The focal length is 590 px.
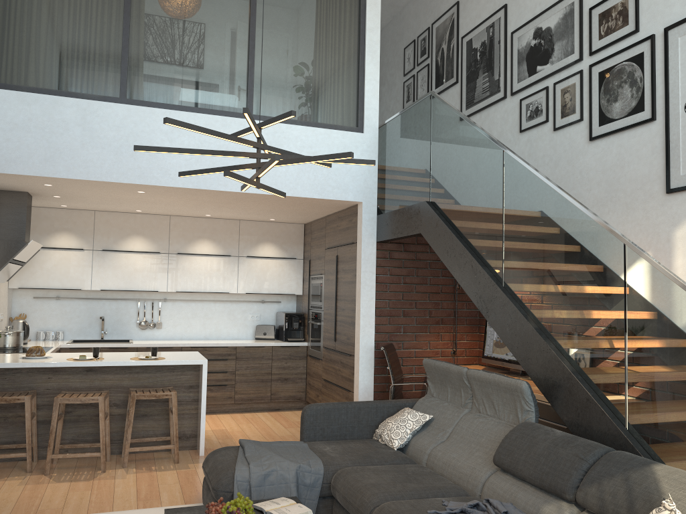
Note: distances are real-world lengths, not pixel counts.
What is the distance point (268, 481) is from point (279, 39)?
4.15 meters

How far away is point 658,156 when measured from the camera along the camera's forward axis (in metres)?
4.26

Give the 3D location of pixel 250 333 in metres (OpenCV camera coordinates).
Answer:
(-1.24, 1.02, 7.91)

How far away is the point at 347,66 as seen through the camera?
19.8 feet

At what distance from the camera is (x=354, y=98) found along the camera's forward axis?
604cm

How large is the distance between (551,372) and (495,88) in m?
3.70

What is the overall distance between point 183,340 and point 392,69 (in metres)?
4.89

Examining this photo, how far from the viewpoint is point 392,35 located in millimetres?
8823

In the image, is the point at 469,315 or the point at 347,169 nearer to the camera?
the point at 347,169

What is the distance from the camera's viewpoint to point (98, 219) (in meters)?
7.05

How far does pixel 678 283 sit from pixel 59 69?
16.3 ft

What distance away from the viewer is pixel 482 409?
3888mm

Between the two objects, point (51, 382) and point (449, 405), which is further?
point (51, 382)

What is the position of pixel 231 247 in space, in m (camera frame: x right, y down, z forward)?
(-1.42, -0.12, 7.57)

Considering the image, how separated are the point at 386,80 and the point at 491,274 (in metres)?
5.61

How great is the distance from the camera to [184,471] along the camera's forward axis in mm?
4828

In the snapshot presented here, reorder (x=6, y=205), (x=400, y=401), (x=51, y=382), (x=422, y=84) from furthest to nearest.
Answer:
(x=422, y=84)
(x=6, y=205)
(x=51, y=382)
(x=400, y=401)

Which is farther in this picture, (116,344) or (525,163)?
(116,344)

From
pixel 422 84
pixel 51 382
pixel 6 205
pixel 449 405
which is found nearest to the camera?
pixel 449 405

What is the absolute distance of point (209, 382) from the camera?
7.13 meters

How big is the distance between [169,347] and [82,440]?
189 centimetres

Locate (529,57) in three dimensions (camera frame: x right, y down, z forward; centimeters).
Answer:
(179, -191, 568)

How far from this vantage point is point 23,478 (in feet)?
15.0
